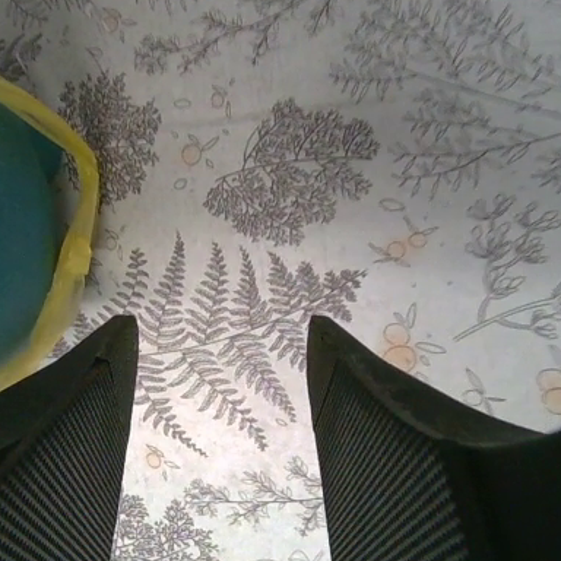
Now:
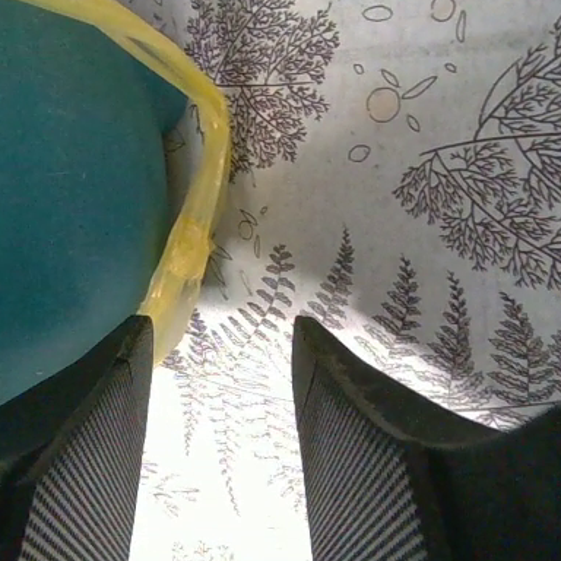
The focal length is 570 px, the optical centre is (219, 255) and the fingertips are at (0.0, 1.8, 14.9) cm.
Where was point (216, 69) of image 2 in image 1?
[81, 139]
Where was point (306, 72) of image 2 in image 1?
[142, 138]
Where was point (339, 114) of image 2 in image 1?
[166, 162]
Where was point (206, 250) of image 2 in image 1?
[89, 256]
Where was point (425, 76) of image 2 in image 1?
[212, 137]
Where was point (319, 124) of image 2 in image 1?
[153, 169]
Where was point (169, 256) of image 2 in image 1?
[64, 261]
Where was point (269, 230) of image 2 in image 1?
[127, 240]
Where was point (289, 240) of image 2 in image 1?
[142, 244]
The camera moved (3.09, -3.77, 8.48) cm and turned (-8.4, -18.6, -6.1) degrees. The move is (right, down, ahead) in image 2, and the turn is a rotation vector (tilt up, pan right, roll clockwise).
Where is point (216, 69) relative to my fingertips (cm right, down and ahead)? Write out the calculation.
Match in image 1: (81, 139)
Lens distortion: small
With the camera's turn undone = (81, 139) rotated by (8.4, 18.6, 6.1) degrees = (285, 47)
Parallax in x = 285 − 216 = 69 px
Pixels from centre = 285 − 219 = 66 px
Depth = (focal length × move right − pixels from centre × move ahead) / parallax = (570 × 3.09 − 66 × 8.48) / 69 = (1761.3 − 559.68) / 69 = 1201.62 / 69 = 17.4 cm
Right of the camera = (x − centre x) × depth / focal length = (216 − 219) × 17.4 / 570 = -0.1 cm
Down from the camera = (y − centre y) × depth / focal length = (69 − 255) × 17.4 / 570 = -5.7 cm
Offset = (right, down, depth) − fingertips = (-0.1, -5.7, 17.4) − (0.0, 1.8, 14.9) = (-0.1, -7.5, 2.5) cm
If I closed now, would that point be between the fingertips? no
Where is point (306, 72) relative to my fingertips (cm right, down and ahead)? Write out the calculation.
Match in image 1: (142, 138)
Lens distortion: small
With the camera's turn undone = (142, 138) rotated by (8.4, 18.6, 6.1) degrees = (348, 47)
Parallax in x = 348 − 306 = 42 px
Pixels from centre = 348 − 219 = 129 px
Depth = (focal length × move right − pixels from centre × move ahead) / parallax = (570 × 3.09 − 129 × 8.48) / 42 = (1761.3 − 1093.92) / 42 = 667.38 / 42 = 15.9 cm
Right of the camera = (x − centre x) × depth / focal length = (306 − 219) × 15.9 / 570 = 2.4 cm
Down from the camera = (y − centre y) × depth / focal length = (72 − 255) × 15.9 / 570 = -5.1 cm
Offset = (right, down, depth) − fingertips = (2.4, -5.1, 15.9) − (0.0, 1.8, 14.9) = (2.4, -6.9, 1.0) cm
If I closed now, would that point be between the fingertips? no
